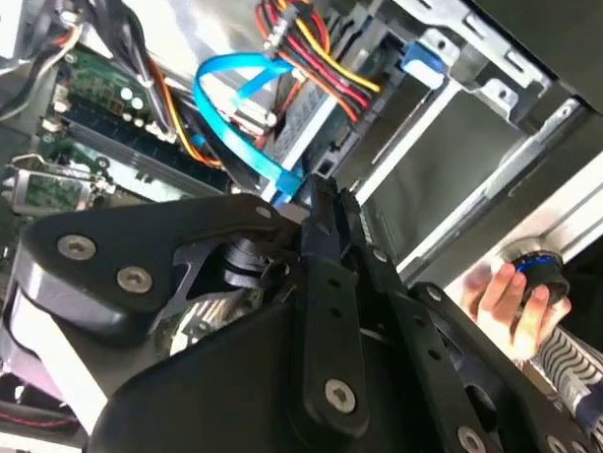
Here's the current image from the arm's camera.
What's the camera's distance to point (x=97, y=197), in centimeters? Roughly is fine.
34
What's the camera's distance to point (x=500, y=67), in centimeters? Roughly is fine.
15
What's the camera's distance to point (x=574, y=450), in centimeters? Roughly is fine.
8
